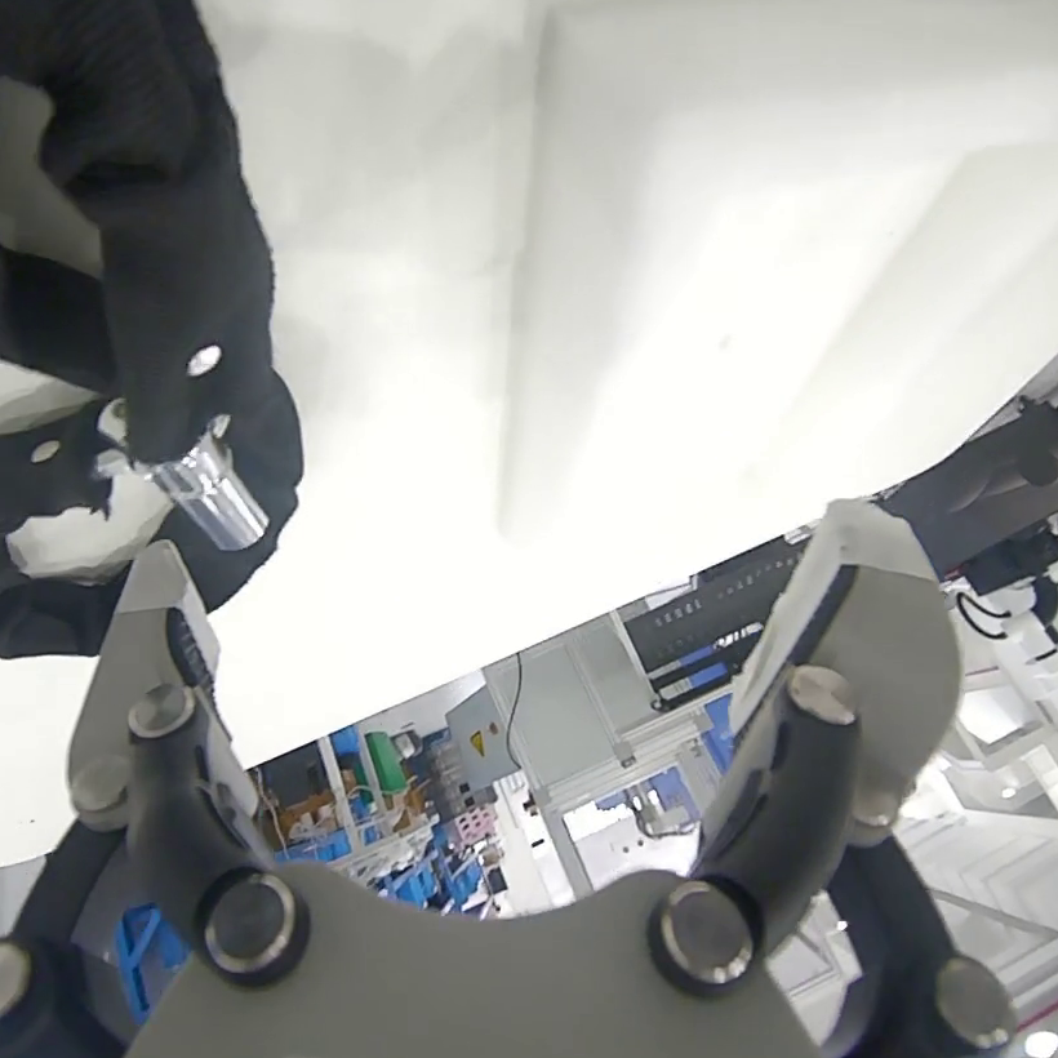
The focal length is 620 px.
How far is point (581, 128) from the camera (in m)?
0.132
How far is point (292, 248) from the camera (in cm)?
14.4
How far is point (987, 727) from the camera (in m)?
4.231
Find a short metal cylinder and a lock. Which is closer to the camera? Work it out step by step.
Short metal cylinder: pixel (216, 494), depth ≈ 14.9 cm
Lock: pixel (139, 245), depth ≈ 9.2 cm
Depths: 9.2 < 14.9
Answer: lock
